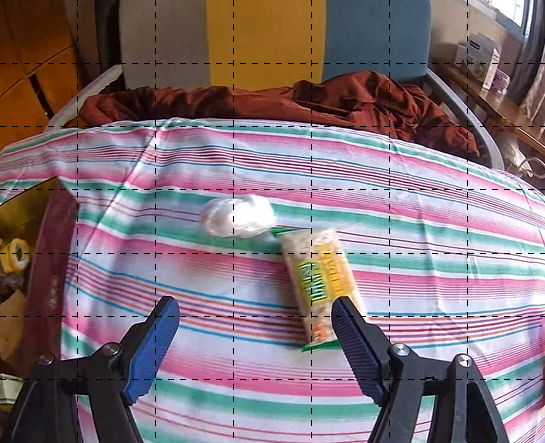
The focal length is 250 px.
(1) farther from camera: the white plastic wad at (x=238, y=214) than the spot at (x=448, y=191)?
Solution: no
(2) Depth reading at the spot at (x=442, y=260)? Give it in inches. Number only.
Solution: 9
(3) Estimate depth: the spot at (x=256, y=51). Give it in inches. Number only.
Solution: 26
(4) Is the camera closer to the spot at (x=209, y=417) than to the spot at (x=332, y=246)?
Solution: yes
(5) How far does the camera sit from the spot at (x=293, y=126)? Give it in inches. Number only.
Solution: 13
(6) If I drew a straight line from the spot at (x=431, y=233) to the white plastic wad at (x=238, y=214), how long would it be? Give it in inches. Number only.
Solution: 8
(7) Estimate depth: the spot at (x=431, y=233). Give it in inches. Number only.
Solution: 9
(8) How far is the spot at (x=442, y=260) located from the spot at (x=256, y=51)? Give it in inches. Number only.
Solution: 31
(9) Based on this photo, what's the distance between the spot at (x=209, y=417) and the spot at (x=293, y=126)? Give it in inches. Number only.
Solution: 14
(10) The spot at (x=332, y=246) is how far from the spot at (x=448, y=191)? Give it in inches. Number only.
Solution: 9
